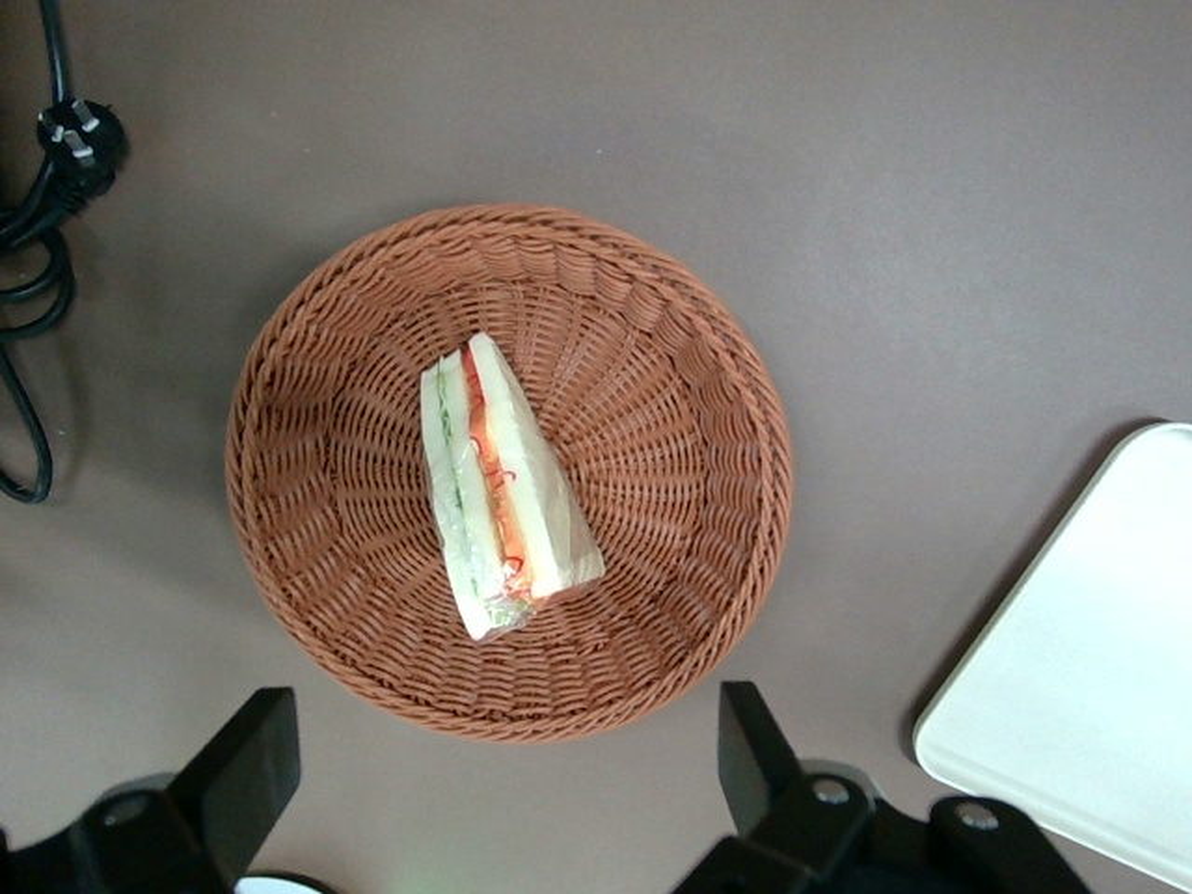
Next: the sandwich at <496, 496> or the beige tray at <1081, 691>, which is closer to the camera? the sandwich
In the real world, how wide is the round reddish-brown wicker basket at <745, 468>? about 0.287 metres
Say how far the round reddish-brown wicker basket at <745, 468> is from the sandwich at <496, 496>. about 0.132 metres
